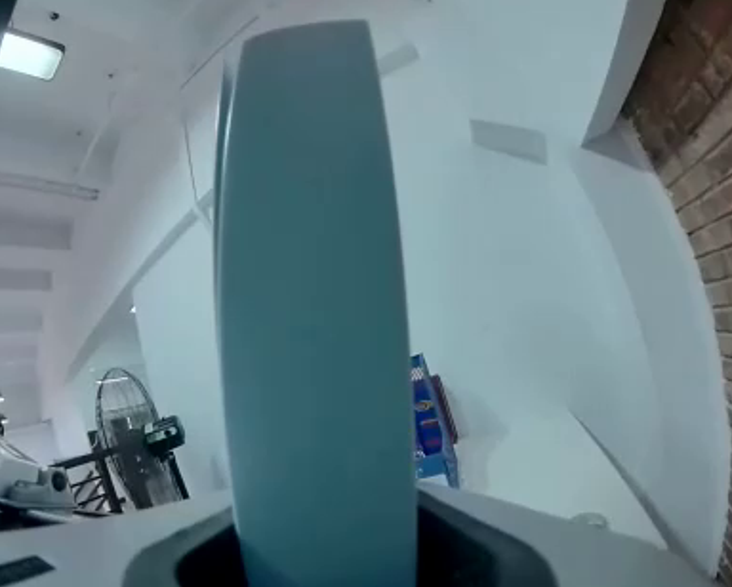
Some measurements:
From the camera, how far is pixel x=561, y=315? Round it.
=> The distance from the camera to pixel x=561, y=315 is 74 centimeters.
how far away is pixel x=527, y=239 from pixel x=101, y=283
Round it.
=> A straight line from pixel x=101, y=283 to pixel x=527, y=239 would be 304 centimeters long.
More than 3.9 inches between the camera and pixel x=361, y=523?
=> Nope.
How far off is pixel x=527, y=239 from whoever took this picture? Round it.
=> Pixel x=527, y=239 has a depth from the camera of 80 centimeters.
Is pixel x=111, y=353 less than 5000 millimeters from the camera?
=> Yep.
